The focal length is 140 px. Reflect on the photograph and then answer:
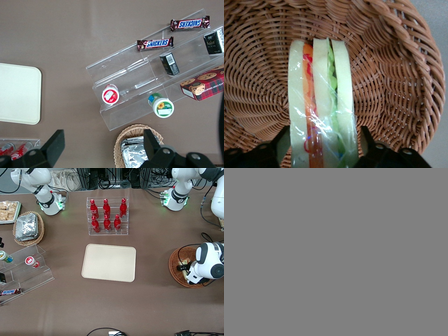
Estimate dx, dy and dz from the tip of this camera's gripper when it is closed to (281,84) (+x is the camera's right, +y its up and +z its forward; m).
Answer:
(-0.055, 0.054, 0.001)

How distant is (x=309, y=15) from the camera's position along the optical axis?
12.6 centimetres

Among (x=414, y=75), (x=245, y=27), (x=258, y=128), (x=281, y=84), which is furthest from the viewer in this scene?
(x=258, y=128)

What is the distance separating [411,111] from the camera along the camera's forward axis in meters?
0.13

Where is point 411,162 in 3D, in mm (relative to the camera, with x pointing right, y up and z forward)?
(50, -51, 90)

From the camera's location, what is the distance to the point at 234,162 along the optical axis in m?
0.09

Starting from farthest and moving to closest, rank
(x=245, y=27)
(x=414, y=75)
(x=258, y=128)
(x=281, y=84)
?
(x=258, y=128), (x=281, y=84), (x=245, y=27), (x=414, y=75)

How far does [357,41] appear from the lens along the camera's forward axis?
5.33 inches

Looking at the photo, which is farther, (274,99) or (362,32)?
(274,99)

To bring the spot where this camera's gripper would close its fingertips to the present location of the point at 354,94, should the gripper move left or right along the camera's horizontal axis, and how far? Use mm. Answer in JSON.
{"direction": "right", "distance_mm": 34}

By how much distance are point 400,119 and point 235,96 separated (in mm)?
207

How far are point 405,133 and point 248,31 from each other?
0.20m

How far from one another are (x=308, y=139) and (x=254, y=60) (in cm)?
11.1

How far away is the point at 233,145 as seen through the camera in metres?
0.20

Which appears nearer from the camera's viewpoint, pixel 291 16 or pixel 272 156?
pixel 272 156

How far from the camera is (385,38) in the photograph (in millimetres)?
105

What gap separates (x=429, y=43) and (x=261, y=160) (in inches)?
5.33

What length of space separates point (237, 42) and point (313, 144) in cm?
13.1

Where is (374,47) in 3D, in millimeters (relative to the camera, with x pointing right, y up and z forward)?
(36, 38, 131)

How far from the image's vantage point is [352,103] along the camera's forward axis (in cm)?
10.9

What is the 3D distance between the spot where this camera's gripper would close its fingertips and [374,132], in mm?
71

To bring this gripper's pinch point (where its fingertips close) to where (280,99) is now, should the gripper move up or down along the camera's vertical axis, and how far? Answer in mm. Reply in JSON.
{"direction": "up", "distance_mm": 34}

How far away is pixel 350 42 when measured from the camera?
0.14m

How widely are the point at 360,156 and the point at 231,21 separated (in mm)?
217

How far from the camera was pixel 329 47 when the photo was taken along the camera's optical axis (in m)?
0.11

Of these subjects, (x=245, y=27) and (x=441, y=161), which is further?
(x=441, y=161)

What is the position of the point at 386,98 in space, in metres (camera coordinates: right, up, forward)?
(0.060, -0.015, 0.164)
